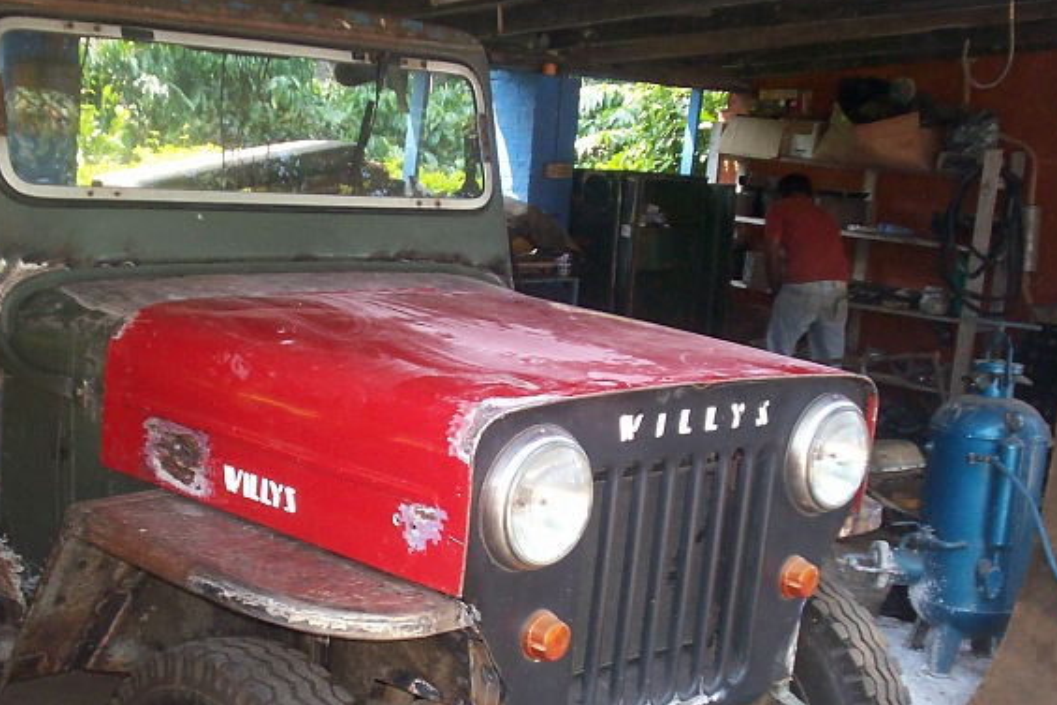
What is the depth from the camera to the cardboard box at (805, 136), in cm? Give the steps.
Edge pixels: (783, 137), (820, 137)
Real size across the view ≈ 27.3 cm
Size in pixels = 820 − 783 = 37 px
Focal length ≈ 1310 px
Distance from the camera = focal length × real size ÷ size in pixels = 1310 × 27.3 ÷ 37 = 966.6 cm
